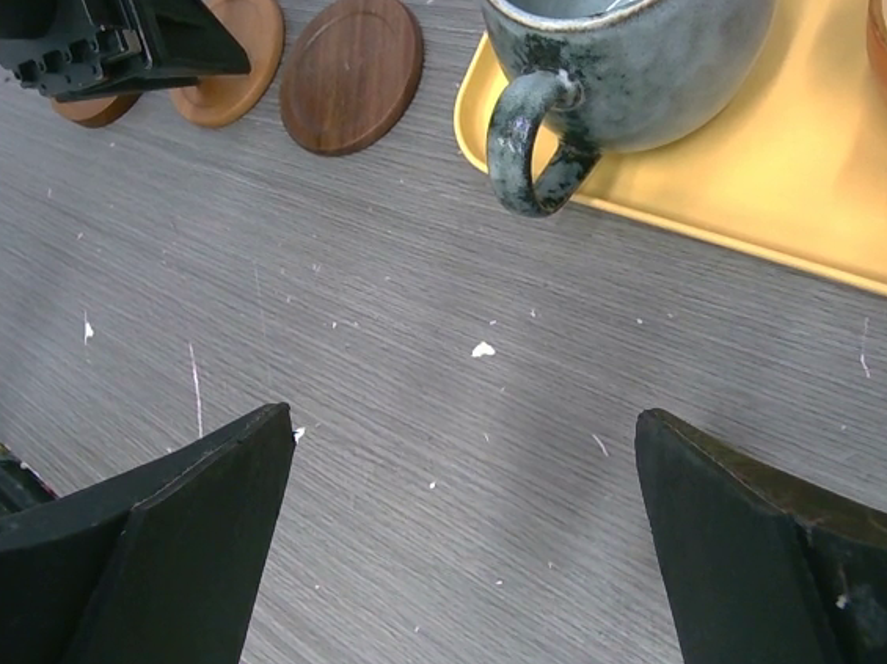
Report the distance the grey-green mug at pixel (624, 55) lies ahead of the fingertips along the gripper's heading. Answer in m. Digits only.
0.098

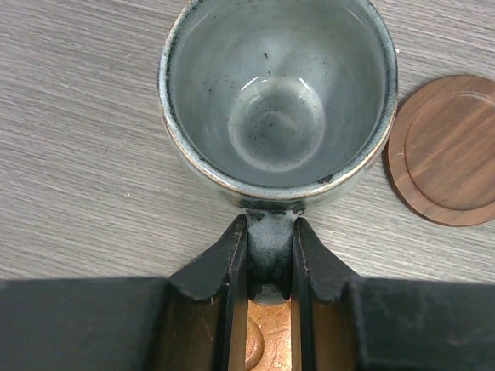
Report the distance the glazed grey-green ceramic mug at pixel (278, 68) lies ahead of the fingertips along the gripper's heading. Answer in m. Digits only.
0.045

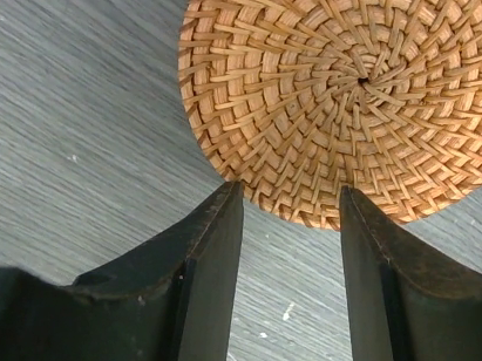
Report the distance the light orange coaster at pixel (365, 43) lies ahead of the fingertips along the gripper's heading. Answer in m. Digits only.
0.021

